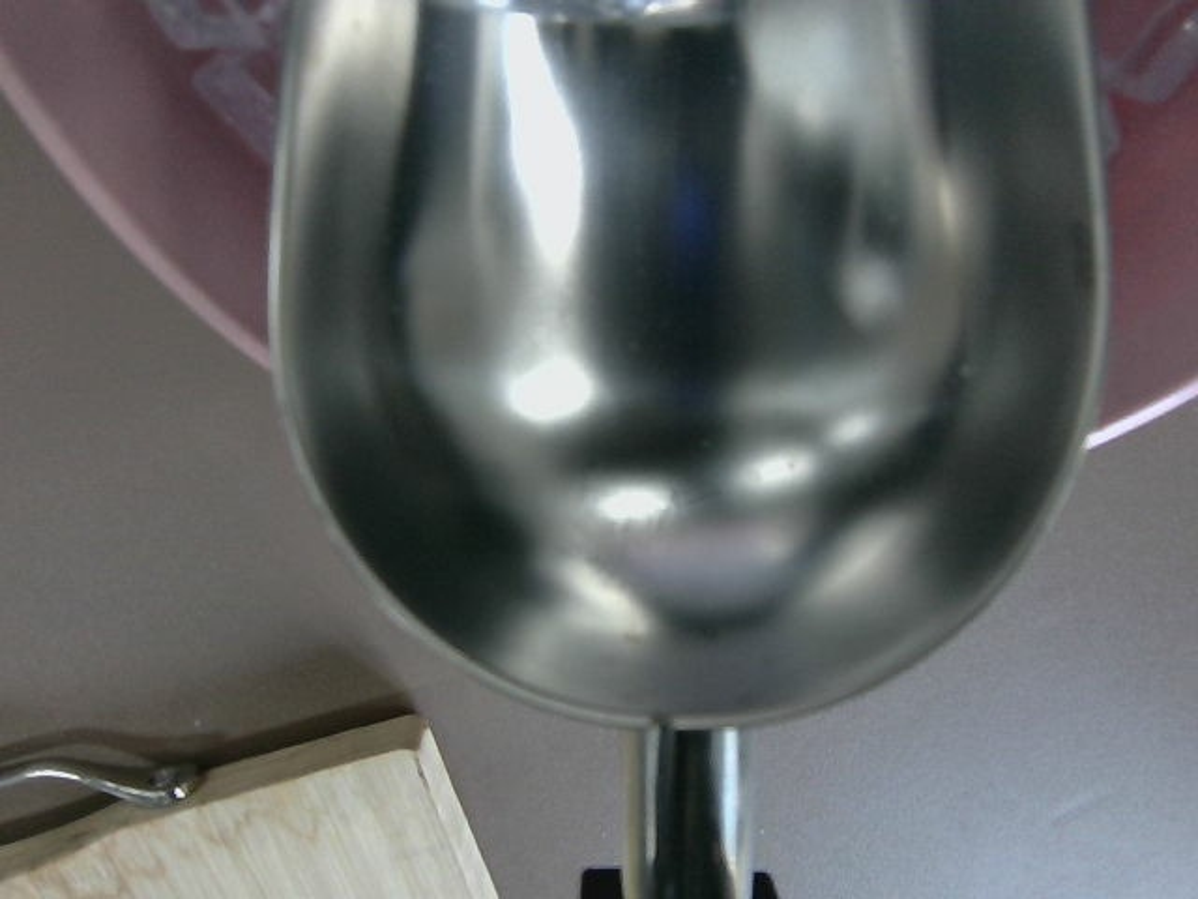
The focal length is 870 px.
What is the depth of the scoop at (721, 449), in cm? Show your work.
True size ≈ 9.4 cm
Opposite edges: (296, 449), (1079, 449)
Apparent size = 1079 - 296 = 783 px
Depth = focal length × true size / apparent size = 870 × 9.4 / 783 = 10.4 cm
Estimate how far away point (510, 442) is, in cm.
10.6
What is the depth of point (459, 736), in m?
0.23
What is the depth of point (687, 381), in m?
0.11
